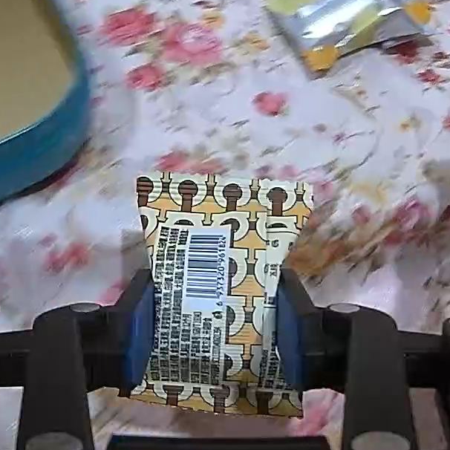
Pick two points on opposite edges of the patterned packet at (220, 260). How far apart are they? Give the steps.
True size: about 6.5 cm
Edge pixels: (212, 410), (225, 177)
Size in the image = sqrt((225 - 212)^2 + (410 - 177)^2) = 233 px
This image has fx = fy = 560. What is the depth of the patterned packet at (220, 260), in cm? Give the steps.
Distance from the camera = focal length * true size / size in the image = 560 * 6.5 / 233 = 15.6 cm
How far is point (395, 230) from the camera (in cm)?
22.6
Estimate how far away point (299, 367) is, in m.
0.10
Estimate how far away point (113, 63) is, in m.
0.25
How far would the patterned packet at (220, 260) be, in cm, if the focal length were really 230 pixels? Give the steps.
Distance from the camera = focal length * true size / size in the image = 230 * 6.5 / 233 = 6.4 cm
